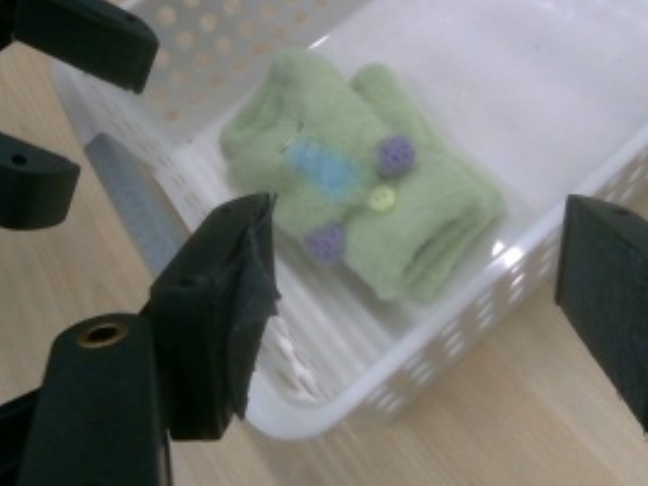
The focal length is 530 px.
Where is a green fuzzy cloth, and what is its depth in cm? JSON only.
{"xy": [389, 205], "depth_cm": 21.0}
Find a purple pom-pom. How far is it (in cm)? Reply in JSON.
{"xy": [396, 161], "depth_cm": 20.8}
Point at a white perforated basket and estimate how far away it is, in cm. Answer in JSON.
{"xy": [578, 25], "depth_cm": 27.6}
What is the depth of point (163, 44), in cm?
26.1
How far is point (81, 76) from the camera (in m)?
0.232
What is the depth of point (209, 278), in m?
0.069
